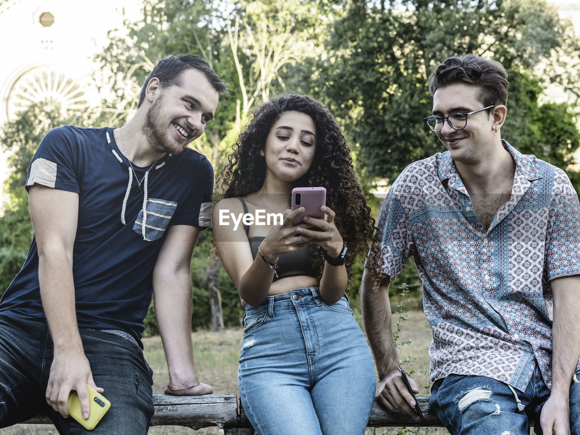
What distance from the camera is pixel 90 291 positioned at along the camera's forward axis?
2.85 meters

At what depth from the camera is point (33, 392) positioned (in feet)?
8.85

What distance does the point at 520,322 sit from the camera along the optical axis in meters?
2.77

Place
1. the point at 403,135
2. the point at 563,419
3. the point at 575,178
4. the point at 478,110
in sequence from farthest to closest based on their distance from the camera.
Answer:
1. the point at 575,178
2. the point at 403,135
3. the point at 478,110
4. the point at 563,419

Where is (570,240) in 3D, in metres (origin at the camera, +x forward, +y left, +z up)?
(2.85, -1.27, -0.10)

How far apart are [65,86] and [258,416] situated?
2676 cm

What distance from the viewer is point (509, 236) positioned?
2883 millimetres

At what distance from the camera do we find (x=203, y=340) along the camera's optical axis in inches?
501

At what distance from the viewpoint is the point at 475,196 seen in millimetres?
2998

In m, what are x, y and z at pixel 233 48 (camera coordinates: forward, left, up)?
(16.00, 1.41, 4.24)

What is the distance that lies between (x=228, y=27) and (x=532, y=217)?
14.5 metres

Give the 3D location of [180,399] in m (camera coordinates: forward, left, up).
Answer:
(3.00, 0.51, -0.86)

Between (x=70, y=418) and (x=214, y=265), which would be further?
(x=214, y=265)

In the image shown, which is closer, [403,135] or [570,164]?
[403,135]

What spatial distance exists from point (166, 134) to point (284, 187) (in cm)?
63

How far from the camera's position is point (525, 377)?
265cm

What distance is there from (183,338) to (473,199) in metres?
1.54

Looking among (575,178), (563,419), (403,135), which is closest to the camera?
(563,419)

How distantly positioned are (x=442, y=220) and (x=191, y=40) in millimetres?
14896

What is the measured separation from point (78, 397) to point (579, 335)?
208 centimetres

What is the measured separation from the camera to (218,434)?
5982 millimetres

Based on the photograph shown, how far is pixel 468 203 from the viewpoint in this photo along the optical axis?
2942mm

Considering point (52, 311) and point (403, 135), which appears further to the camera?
point (403, 135)
